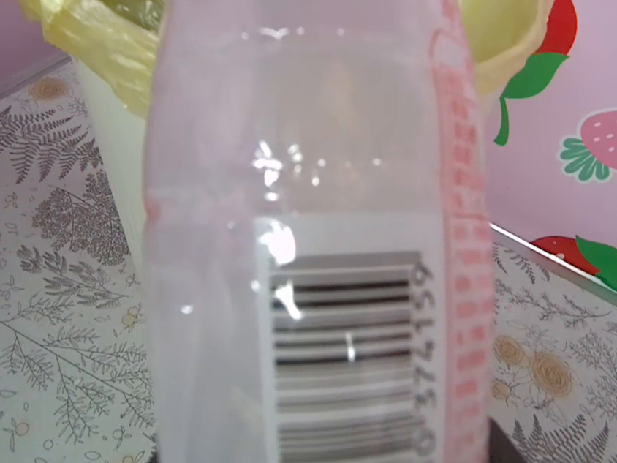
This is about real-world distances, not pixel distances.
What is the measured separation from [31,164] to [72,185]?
0.167ft

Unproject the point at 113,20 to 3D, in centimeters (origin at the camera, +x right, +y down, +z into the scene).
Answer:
(-6.6, -6.8, 16.6)

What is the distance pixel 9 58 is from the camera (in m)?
0.623

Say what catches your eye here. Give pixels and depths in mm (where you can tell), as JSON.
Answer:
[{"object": "bottle", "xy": [312, 167]}, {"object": "yellow-lined bin", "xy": [89, 0], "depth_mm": 164}]

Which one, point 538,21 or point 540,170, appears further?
point 540,170

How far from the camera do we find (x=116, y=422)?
391mm

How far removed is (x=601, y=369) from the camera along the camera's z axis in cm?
46.7

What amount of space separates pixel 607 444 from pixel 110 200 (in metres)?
0.501

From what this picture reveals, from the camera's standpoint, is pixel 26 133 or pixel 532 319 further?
pixel 26 133

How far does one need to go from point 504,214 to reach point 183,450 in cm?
55.5

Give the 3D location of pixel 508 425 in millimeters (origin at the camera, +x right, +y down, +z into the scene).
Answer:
(169, 150, 425)

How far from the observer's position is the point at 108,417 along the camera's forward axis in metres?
0.392

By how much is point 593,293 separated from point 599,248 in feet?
0.157

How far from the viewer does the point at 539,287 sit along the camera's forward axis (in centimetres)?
51.4

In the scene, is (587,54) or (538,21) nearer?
(538,21)

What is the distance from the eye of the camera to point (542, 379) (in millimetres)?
454

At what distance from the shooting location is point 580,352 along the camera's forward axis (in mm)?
476

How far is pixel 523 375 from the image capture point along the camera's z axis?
45.5 cm
